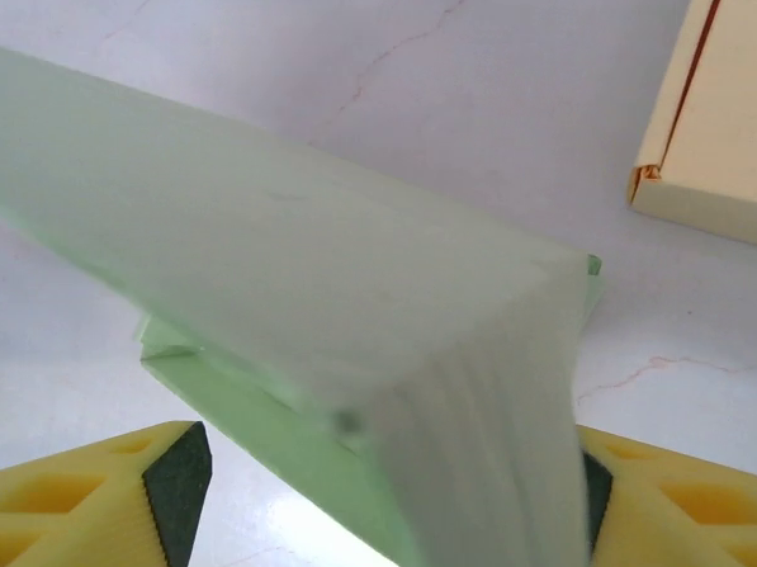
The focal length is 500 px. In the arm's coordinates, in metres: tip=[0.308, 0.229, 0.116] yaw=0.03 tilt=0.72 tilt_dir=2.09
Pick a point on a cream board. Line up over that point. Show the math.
Cream board: pixel (711, 180)
Spot straight below the gripper: (480, 398)
Offset right in the image ≈ 0.072 m
Offset up in the image ≈ 0.064 m
Image right, in the arm's axes = (cos(yaw), sin(yaw)) = (cos(0.03), sin(0.03)) = (1.000, 0.030)
Image up, in the arm's axes = (-sin(yaw), cos(yaw)) = (-0.030, 1.000)
Move = offset right · image right + offset up · image up = 0.072 · (1.000, 0.030) + 0.064 · (-0.030, 1.000) = (0.070, 0.066) m
Target = tip + move = (0.308, 0.229) + (0.070, 0.066) = (0.378, 0.295) m
Distance to move = √(0.070² + 0.066²) = 0.096 m
Lined up already (within 0.02 m)? 0.096 ≥ 0.02, so no
